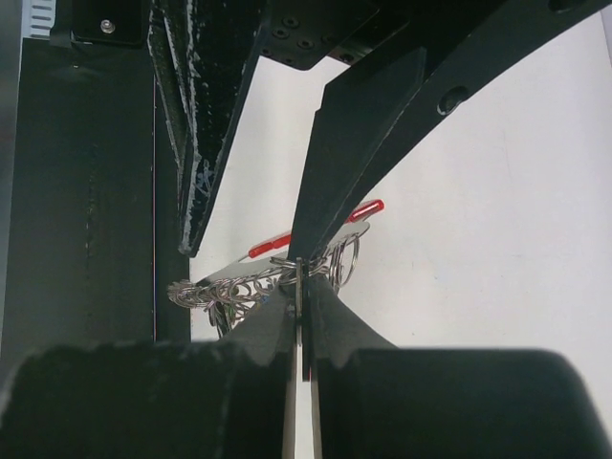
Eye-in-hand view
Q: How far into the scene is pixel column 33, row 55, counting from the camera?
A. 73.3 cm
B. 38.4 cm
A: B
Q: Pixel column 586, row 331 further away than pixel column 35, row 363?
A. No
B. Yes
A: B
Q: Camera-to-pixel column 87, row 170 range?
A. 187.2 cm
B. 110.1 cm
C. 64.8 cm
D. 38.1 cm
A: D
